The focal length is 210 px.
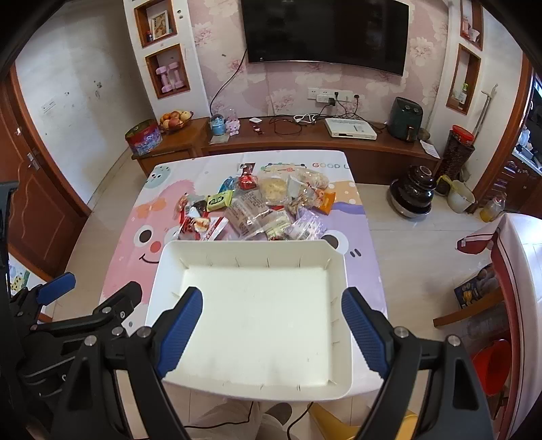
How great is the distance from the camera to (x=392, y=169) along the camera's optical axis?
4.187ft

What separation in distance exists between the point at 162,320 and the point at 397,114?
1614 mm

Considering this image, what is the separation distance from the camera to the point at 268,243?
338 millimetres

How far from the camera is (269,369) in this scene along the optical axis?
0.291 metres

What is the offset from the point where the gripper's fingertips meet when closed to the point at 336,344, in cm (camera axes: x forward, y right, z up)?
(15.8, 10.4, -14.4)

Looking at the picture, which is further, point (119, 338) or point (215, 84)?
point (215, 84)

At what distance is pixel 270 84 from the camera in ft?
3.904

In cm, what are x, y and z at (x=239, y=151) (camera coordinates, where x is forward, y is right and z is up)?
(126.0, -20.8, 52.8)

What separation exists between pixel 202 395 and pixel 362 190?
5.399 feet

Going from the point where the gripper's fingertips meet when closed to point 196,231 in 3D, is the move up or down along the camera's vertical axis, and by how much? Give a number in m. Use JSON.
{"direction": "up", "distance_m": 0.041}

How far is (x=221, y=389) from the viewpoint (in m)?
0.231

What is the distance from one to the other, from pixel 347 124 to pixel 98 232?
2.246 m

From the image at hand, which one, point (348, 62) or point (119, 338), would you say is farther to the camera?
point (348, 62)

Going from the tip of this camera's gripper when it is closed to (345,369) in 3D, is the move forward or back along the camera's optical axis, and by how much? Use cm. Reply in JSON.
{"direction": "forward", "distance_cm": 10.8}

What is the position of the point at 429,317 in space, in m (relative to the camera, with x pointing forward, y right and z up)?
(0.853, 0.898, -0.480)

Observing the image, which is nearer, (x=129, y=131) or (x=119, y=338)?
(x=119, y=338)

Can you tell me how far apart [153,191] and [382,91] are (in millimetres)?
1615

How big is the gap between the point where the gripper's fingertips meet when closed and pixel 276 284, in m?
0.257

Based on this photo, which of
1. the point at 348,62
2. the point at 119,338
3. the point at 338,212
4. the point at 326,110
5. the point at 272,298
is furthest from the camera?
the point at 326,110

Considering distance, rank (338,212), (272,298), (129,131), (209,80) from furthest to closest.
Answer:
(209,80) > (129,131) > (338,212) > (272,298)

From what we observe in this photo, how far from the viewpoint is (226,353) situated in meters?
0.310

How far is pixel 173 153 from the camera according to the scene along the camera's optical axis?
111.8 centimetres

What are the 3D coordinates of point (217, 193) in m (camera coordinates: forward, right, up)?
(0.535, -0.146, 0.107)

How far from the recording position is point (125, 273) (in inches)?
16.30

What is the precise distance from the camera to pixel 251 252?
14.27 inches

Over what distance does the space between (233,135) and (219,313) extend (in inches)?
48.89

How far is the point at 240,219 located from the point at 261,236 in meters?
0.058
